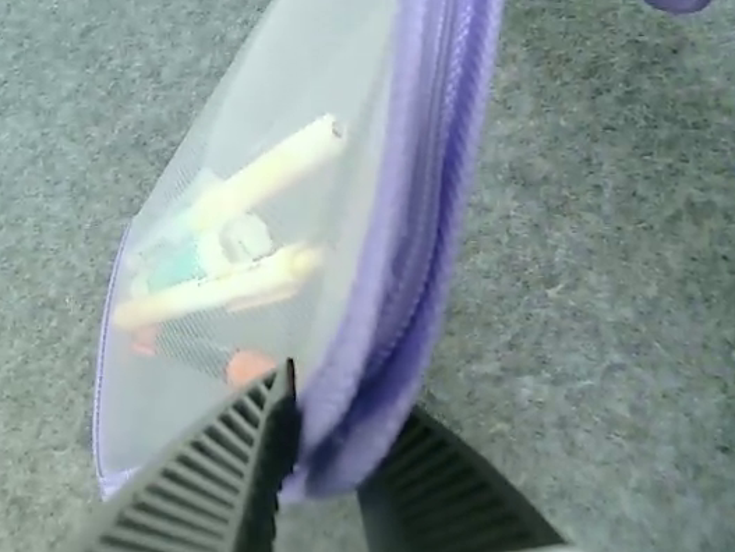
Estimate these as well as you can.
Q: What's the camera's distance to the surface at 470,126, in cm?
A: 10.7 cm
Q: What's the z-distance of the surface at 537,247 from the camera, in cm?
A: 26.0 cm
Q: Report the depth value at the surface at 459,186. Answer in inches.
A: 4.3 in
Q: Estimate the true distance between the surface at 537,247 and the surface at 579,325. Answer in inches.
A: 1.4 in
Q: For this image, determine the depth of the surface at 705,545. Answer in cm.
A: 20.6 cm
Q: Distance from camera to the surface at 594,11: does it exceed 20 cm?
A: yes
